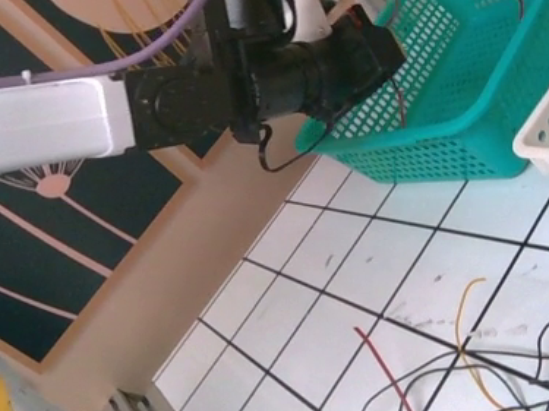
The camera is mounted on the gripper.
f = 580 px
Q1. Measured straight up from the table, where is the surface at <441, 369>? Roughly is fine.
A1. 0 millimeters

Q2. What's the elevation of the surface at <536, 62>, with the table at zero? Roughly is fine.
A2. 64 millimeters

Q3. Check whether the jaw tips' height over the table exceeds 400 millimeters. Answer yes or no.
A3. No

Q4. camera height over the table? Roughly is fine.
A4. 344 millimeters

